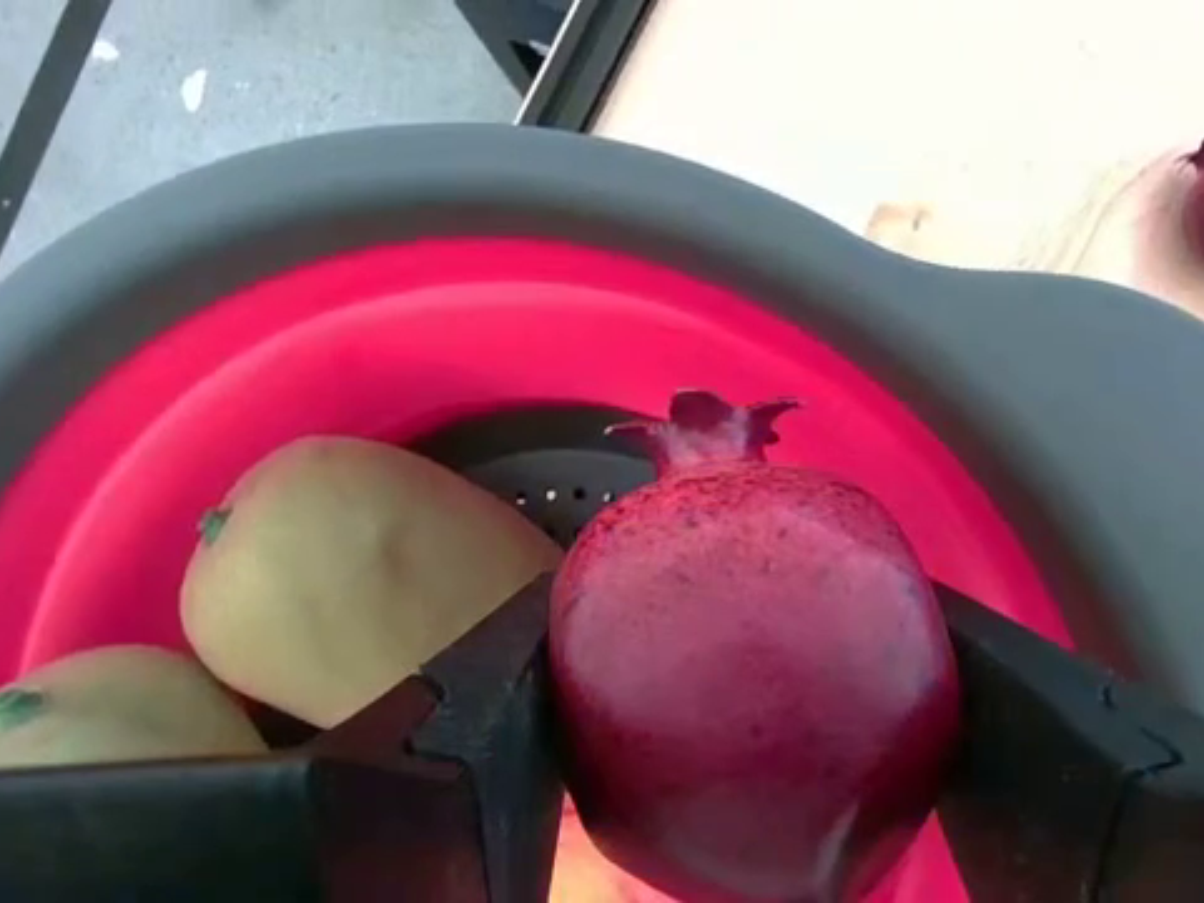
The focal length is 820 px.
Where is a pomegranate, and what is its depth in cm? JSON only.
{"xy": [751, 663], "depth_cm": 7.6}
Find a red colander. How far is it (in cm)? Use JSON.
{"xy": [460, 329], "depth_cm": 13.1}
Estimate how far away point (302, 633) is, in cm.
11.8
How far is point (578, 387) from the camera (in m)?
0.142
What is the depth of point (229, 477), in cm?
13.6
